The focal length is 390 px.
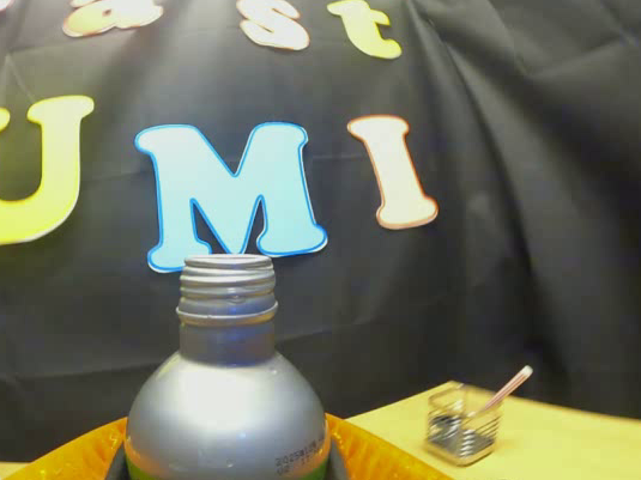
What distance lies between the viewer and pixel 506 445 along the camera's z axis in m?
0.414

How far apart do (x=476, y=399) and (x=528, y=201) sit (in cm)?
60.9

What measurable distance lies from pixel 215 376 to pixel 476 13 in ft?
4.364

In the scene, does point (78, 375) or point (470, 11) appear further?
point (470, 11)

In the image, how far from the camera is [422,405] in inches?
24.55

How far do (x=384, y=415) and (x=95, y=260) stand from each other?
56.1 centimetres

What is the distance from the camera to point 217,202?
2.120 ft

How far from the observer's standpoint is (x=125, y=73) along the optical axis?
0.617 meters

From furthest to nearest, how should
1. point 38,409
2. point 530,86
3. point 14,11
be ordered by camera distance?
point 530,86 > point 14,11 > point 38,409

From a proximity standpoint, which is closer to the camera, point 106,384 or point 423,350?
point 106,384

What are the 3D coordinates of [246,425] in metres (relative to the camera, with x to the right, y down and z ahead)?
(-0.017, 0.054, 0.088)

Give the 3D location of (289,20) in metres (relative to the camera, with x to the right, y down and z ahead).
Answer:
(-0.040, -0.607, 0.812)

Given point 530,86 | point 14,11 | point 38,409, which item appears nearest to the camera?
point 38,409

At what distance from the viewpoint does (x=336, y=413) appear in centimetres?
67.3

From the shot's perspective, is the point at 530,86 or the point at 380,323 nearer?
the point at 380,323

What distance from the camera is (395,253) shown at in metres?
0.789

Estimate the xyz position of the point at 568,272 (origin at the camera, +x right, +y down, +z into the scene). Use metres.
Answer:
(0.596, 0.072, 0.792)

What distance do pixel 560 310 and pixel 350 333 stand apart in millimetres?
521

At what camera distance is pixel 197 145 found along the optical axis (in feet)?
2.132

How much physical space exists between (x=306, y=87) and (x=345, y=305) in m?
0.514

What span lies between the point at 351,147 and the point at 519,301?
0.592 m

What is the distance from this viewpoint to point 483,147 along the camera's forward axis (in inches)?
37.90

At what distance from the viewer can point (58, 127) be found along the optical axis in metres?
0.547
